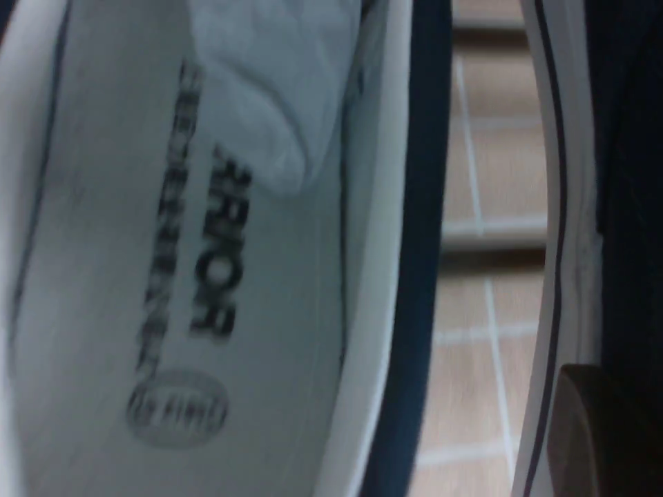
**Depth-wise, pixel (x=639, y=455) or pixel (x=501, y=172): which comes first? Tell me briefly.**
Comparing how far pixel (x=639, y=455) and pixel (x=501, y=172) are from the camera, the nearer is pixel (x=639, y=455).

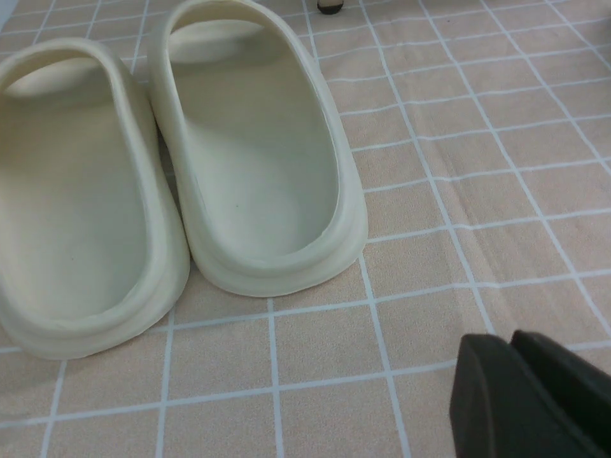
**Depth-wise, pixel (x=396, y=37) or pixel (x=384, y=280): which comes first? Tell me briefly.**
Comparing how far pixel (x=396, y=37) and pixel (x=384, y=280) are from the camera, the nearer is pixel (x=384, y=280).

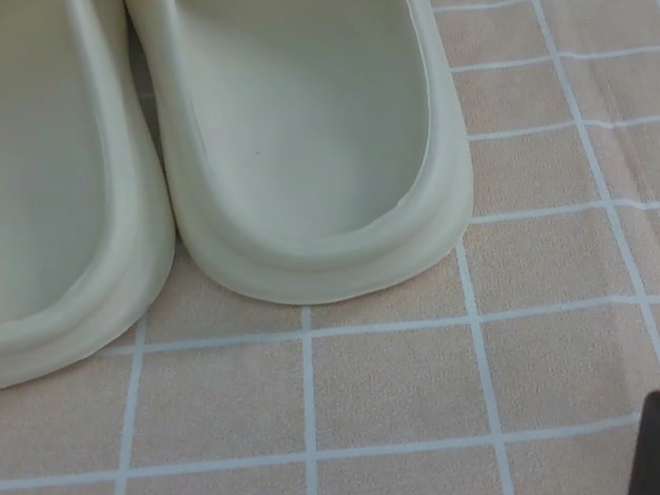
**Depth-wise, pixel (x=220, y=26) or pixel (x=412, y=285): which comes first? Tell me briefly.**
Comparing how far pixel (x=220, y=26) and pixel (x=412, y=285) are from the camera, the nearer is pixel (x=412, y=285).

